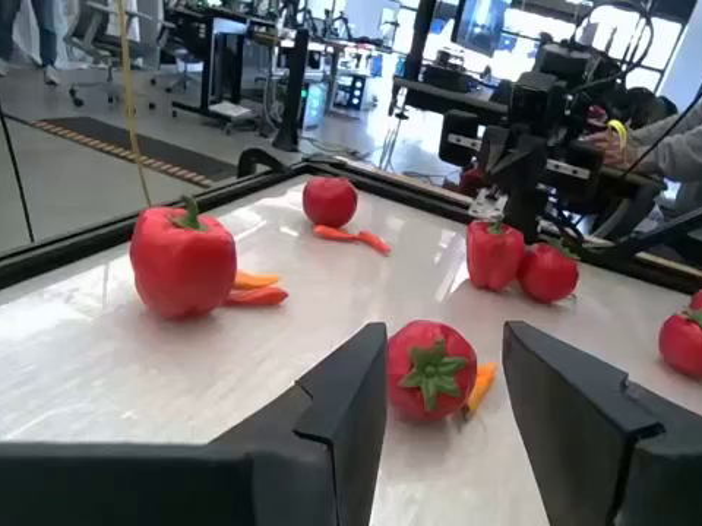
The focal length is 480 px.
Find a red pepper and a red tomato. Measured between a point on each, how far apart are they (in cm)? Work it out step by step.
Red pepper: at (182, 253), depth ≈ 33.2 cm
Red tomato: at (432, 357), depth ≈ 30.0 cm
Difference in the image plane ≈ 18.6 cm
Depth difference = 33.2 - 30.0 = 3.2 cm
Total distance = √(difference in the image plane² + depth difference²) = √(18.6² + 3.2²) = 18.9 cm
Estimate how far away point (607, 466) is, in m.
0.06
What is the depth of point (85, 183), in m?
2.66
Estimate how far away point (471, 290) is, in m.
0.54
